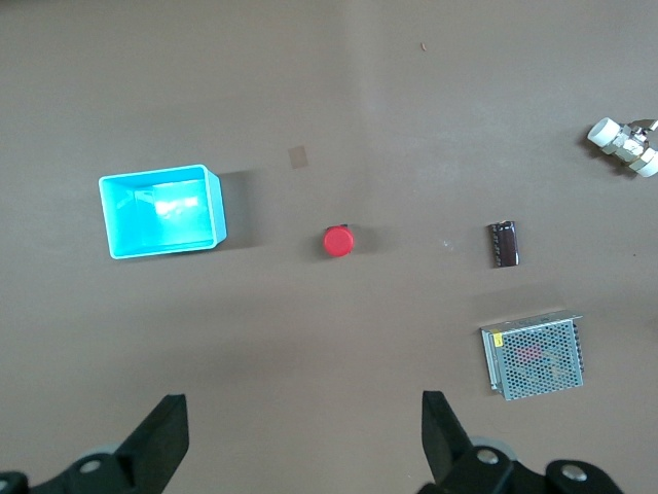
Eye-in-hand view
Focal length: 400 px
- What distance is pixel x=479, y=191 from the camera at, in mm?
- approximately 566 mm
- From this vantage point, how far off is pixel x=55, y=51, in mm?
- approximately 571 mm
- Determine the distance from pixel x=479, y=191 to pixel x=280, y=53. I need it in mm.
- approximately 344 mm
